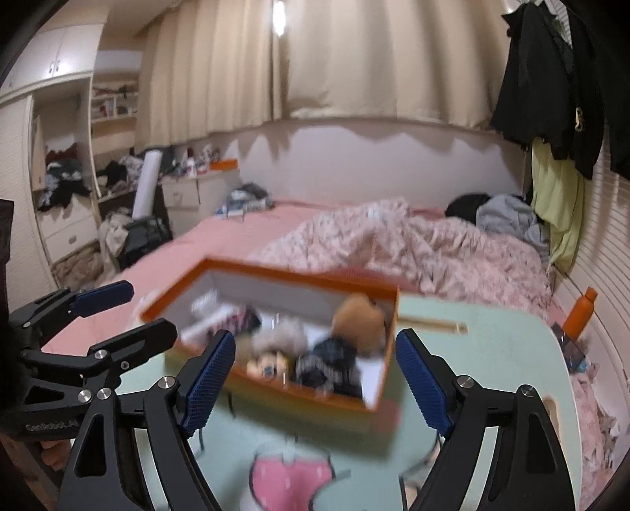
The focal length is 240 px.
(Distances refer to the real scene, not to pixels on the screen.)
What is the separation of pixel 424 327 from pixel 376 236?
383 millimetres

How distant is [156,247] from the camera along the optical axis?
148.3cm

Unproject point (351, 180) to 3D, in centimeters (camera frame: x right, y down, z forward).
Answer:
(21.5, -51.8, 136.6)

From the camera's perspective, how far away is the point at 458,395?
6.5 cm

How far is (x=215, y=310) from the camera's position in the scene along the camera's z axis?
0.907 ft

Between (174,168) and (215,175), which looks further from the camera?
(174,168)

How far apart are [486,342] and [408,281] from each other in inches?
14.06

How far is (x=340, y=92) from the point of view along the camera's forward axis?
1.102m

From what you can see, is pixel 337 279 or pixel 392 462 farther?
pixel 337 279

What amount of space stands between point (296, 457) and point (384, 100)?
1423 mm

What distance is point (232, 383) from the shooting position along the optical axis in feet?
0.591

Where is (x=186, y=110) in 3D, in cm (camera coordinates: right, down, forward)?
(-101.4, -124.1, 141.5)

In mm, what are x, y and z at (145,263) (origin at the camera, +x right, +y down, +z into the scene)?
(-774, -19, 909)

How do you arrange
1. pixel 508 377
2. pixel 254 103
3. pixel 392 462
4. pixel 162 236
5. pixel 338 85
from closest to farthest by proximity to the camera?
1. pixel 392 462
2. pixel 508 377
3. pixel 338 85
4. pixel 254 103
5. pixel 162 236

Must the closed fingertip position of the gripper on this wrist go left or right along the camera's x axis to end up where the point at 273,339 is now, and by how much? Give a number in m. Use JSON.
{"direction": "left", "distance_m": 0.038}

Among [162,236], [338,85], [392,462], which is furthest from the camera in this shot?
[162,236]

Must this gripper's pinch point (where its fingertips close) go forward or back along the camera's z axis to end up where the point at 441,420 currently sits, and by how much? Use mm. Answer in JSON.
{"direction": "back", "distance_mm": 69}

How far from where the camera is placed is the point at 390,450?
0.484 feet

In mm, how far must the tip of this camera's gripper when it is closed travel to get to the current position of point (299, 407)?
78

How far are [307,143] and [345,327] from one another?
1388mm

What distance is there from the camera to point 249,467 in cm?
14.0

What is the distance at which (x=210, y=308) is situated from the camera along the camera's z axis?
273 mm

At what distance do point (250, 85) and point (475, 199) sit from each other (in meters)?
1.500

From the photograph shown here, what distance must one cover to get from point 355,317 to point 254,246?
87.0cm

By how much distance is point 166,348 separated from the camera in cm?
10.7

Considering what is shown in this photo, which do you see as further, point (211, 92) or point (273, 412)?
point (211, 92)

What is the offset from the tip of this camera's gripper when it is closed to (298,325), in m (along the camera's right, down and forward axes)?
(-0.016, 0.016, 0.086)
